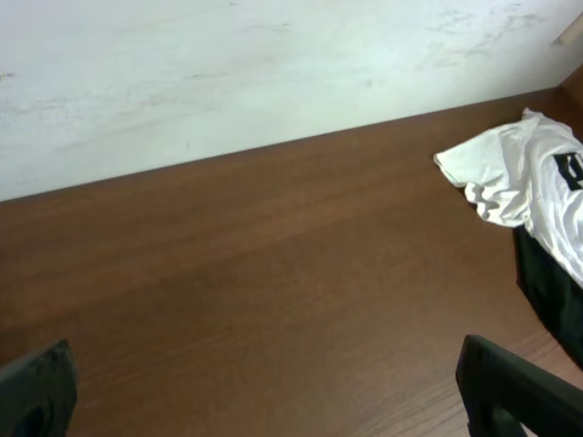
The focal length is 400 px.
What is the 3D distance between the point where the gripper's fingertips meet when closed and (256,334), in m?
0.360

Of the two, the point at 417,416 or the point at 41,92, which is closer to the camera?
the point at 41,92

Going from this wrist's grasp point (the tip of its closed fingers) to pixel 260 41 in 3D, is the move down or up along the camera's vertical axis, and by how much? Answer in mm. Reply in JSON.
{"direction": "up", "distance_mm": 221}

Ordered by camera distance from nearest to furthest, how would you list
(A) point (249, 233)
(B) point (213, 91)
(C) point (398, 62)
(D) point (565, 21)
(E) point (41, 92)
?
(E) point (41, 92) < (B) point (213, 91) < (A) point (249, 233) < (C) point (398, 62) < (D) point (565, 21)

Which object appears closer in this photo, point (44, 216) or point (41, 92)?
point (41, 92)

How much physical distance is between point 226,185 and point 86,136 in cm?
18.4

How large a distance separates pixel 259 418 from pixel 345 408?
9.6 centimetres

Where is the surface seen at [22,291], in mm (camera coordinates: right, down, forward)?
(-279, 76, 390)

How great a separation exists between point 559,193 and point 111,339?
725mm

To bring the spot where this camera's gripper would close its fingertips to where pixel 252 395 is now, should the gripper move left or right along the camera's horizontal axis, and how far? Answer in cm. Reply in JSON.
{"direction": "left", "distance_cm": 3.5}

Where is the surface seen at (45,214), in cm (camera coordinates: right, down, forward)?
(-28.5, -0.5, 43.9)

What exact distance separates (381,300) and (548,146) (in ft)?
1.600

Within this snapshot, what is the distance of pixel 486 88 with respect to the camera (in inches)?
30.28

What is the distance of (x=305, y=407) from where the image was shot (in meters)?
0.415

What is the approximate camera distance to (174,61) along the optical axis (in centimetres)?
38.4

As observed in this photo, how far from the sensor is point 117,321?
404 mm

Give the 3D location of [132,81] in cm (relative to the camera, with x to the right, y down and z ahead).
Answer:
(-15.7, -13.5, 38.1)

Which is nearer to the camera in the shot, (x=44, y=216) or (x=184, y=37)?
(x=184, y=37)

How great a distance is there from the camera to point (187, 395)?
388 mm

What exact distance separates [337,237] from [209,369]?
239mm

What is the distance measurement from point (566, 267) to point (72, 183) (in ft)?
2.295

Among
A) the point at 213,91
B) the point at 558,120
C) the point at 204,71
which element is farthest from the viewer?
the point at 558,120

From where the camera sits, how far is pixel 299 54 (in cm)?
45.7

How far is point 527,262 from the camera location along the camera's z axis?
0.608 m

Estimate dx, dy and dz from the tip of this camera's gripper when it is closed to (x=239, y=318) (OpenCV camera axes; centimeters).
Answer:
(-5.3, 8.0, 34.9)

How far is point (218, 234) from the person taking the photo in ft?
1.608

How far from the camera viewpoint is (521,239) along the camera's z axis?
0.632m
